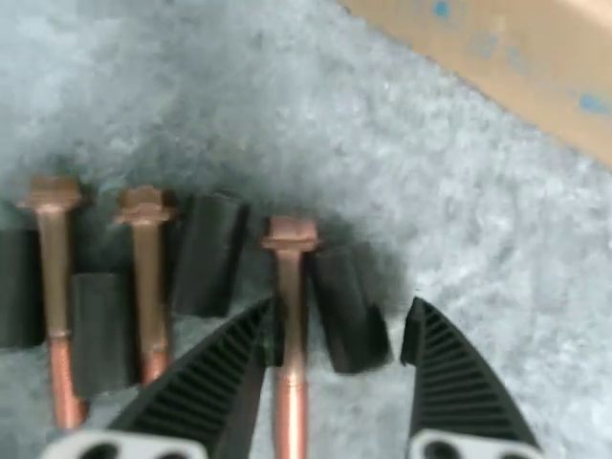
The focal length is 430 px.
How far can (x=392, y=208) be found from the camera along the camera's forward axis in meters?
0.129

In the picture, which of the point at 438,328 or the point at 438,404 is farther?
the point at 438,328

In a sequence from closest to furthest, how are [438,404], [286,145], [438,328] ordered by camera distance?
[438,404], [438,328], [286,145]

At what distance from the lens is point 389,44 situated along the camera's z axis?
132mm

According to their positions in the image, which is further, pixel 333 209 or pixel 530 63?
pixel 333 209

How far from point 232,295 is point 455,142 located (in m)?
0.081

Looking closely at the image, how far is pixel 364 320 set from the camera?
4.61 inches

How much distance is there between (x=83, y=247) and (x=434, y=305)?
0.349ft

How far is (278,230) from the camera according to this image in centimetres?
11.9

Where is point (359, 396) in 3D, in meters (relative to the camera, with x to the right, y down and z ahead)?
(0.012, 0.048, 0.125)

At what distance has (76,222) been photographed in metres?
0.129

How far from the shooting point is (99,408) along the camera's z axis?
0.129m

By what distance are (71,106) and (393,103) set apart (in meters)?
0.099

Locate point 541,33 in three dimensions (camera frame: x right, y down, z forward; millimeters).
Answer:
(48, -42, 93)

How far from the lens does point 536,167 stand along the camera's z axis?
0.128 meters

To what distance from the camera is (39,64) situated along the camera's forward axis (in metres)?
0.135

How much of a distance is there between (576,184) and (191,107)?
0.117 m

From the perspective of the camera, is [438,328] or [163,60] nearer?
[438,328]

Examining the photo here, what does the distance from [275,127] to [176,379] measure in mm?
77

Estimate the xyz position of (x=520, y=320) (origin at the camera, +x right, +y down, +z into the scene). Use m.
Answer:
(0.059, 0.026, 0.125)

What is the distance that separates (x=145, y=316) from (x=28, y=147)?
66mm

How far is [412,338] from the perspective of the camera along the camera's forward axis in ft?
0.375

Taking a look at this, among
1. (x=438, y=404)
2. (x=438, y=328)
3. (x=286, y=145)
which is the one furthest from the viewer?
(x=286, y=145)
